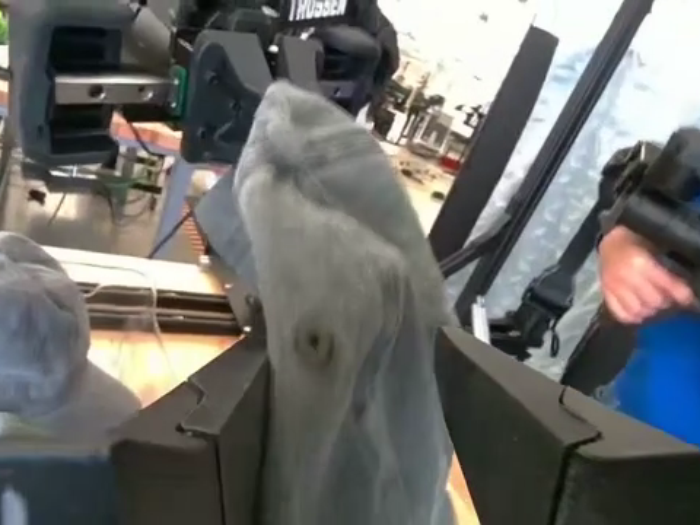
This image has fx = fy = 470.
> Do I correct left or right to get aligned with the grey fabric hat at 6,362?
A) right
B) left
B
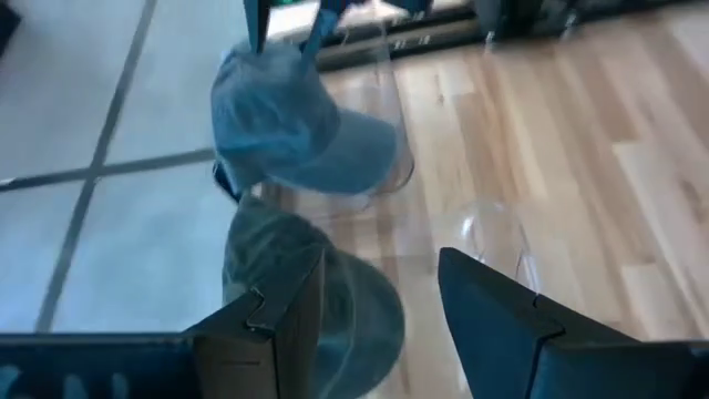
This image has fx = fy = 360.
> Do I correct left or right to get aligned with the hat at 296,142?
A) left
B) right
A
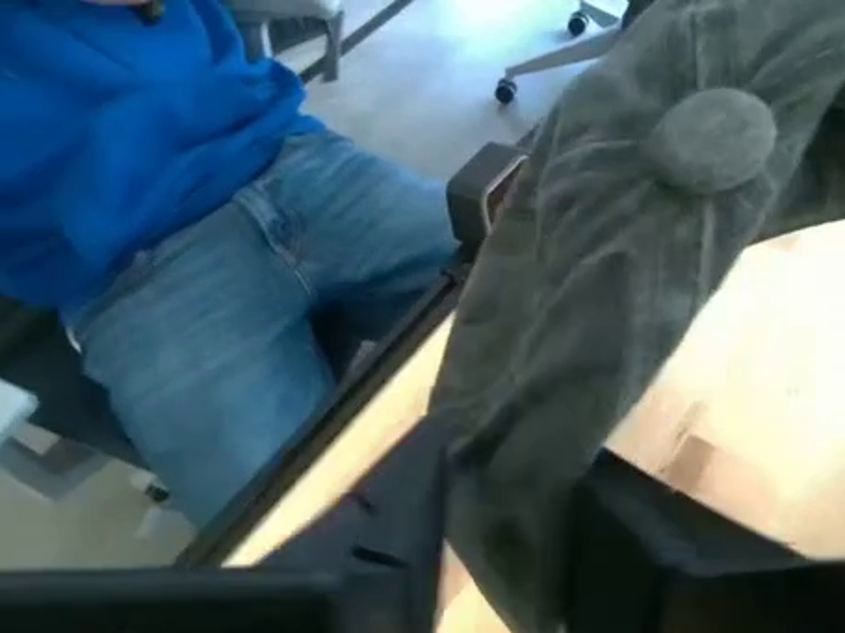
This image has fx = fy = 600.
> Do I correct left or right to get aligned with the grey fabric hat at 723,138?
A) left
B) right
B
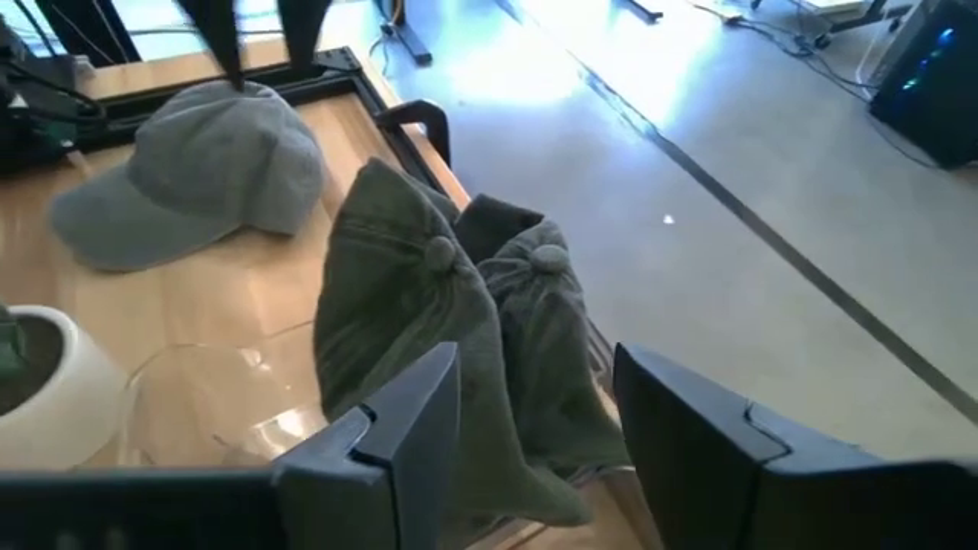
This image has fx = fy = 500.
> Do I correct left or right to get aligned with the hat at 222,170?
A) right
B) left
B
